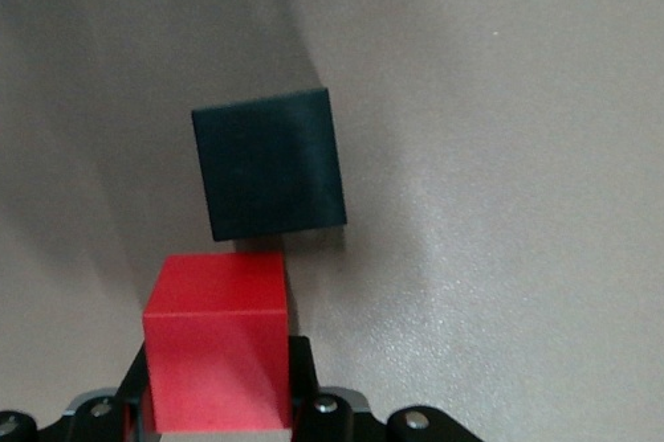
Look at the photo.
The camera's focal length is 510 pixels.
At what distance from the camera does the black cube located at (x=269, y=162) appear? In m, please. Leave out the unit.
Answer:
0.135
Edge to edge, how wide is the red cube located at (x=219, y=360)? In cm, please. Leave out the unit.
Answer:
3.6
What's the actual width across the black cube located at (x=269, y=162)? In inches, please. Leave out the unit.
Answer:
1.4
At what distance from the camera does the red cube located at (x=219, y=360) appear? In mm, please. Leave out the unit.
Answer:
130
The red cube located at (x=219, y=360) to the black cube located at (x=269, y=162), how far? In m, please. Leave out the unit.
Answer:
0.053
